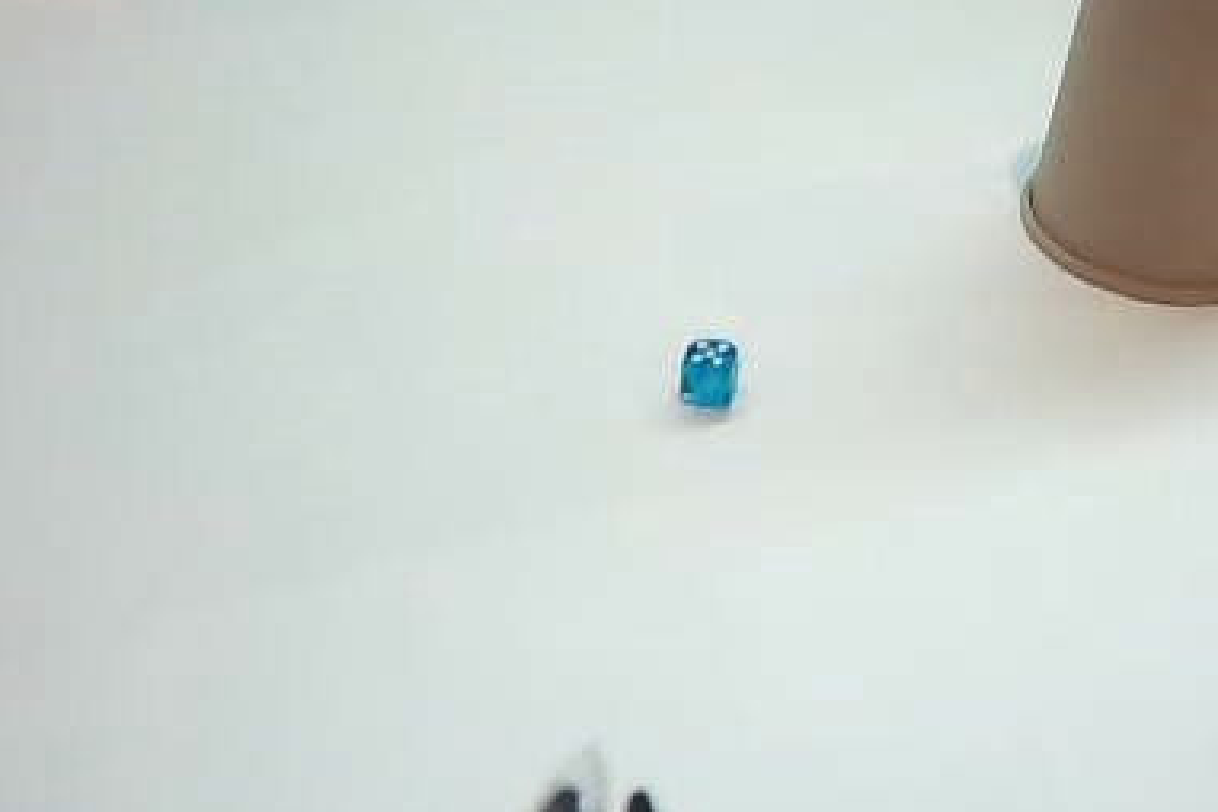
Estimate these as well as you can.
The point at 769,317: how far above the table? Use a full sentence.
Measured up from the table, the point at 769,317 is at 0.0 centimeters.
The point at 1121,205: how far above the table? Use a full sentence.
Relative to the table, the height of the point at 1121,205 is 1.7 centimeters.
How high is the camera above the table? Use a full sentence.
The camera is 21.9 centimeters above the table.
